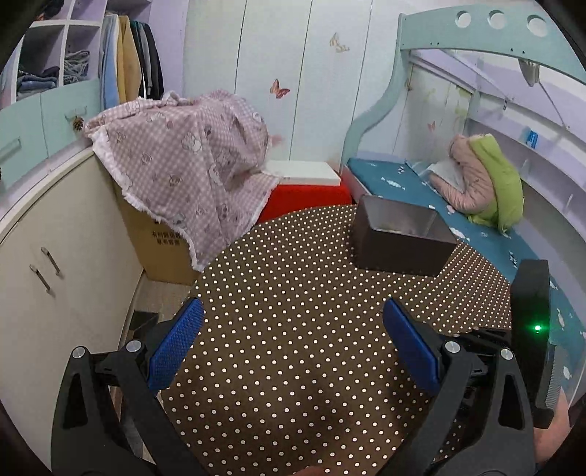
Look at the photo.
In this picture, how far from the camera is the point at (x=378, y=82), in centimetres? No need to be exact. 120 centimetres
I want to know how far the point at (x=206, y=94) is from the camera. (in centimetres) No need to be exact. 101 centimetres
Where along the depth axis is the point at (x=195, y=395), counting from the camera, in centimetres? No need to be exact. 15 centimetres
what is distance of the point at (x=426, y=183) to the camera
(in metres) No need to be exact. 1.38 metres
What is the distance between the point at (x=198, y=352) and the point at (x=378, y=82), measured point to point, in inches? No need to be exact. 66 inches
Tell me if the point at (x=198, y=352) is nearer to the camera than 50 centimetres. Yes
